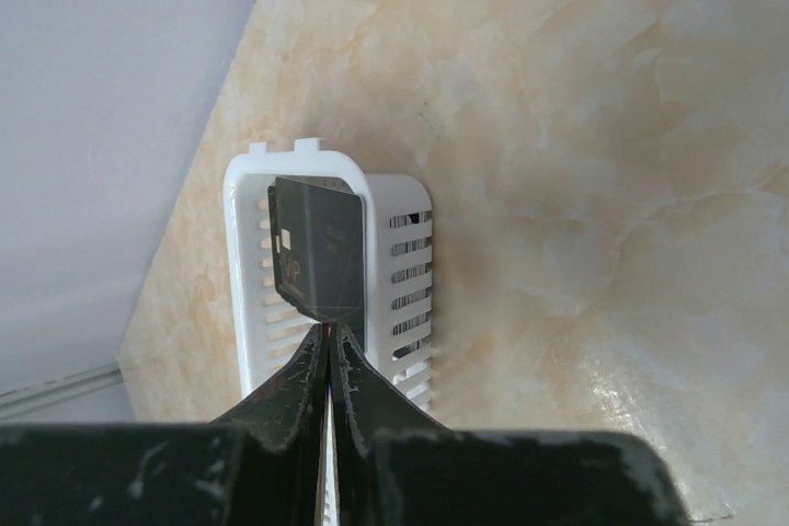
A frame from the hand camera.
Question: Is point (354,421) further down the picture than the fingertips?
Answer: Yes.

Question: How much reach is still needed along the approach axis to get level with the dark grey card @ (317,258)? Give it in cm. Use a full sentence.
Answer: The along-axis distance from the fingertips to the dark grey card @ (317,258) works out to 4.4 cm.

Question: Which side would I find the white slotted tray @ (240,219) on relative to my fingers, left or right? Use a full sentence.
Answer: With the gripper as reference, the white slotted tray @ (240,219) sits to the left.

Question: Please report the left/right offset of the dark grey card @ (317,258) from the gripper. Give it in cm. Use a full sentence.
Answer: The side-to-side move that centers the gripper on the dark grey card @ (317,258) is 0.6 cm left.

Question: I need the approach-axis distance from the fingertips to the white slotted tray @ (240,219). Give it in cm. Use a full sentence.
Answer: The axial distance from the jaws to the white slotted tray @ (240,219) is 8.1 cm.

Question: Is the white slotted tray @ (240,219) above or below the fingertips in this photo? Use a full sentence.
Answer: In the photo, the white slotted tray @ (240,219) is above the fingertips.

